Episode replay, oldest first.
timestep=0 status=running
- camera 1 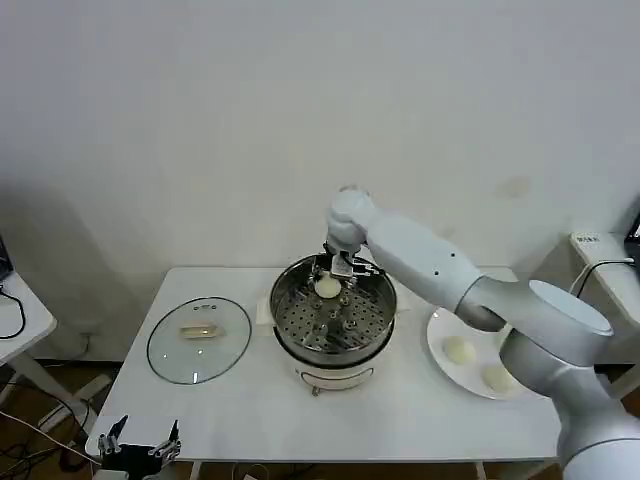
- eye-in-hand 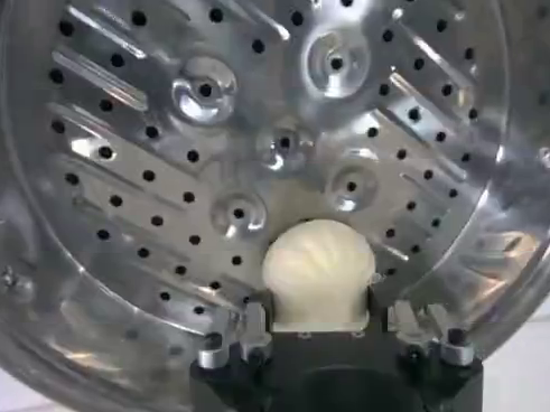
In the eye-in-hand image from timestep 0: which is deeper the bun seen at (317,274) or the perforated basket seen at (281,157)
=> the perforated basket
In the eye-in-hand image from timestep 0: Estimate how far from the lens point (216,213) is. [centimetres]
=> 22.2 cm
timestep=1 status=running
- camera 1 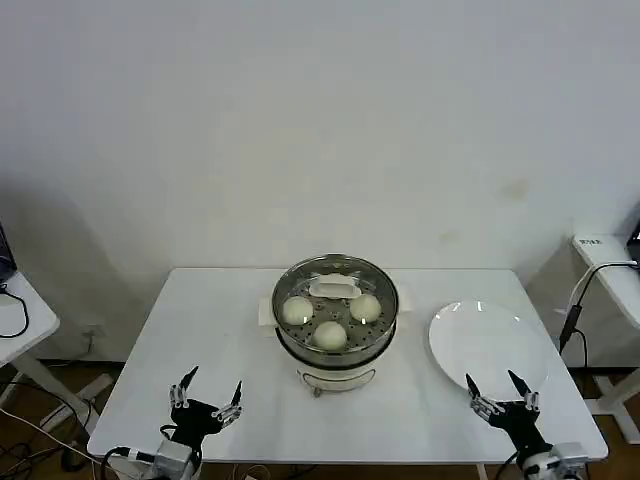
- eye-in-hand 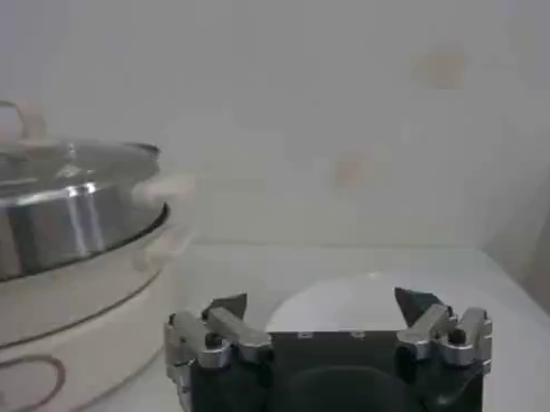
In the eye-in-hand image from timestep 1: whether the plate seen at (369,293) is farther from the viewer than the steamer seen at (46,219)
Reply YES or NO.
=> YES
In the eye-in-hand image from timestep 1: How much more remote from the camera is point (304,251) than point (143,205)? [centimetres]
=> 31.3 cm
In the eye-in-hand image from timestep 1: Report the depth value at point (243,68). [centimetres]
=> 63.1 cm
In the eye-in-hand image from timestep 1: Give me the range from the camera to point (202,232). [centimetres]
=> 72.9 cm
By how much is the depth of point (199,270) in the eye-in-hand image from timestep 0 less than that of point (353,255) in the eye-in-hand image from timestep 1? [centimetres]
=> 41.4 cm
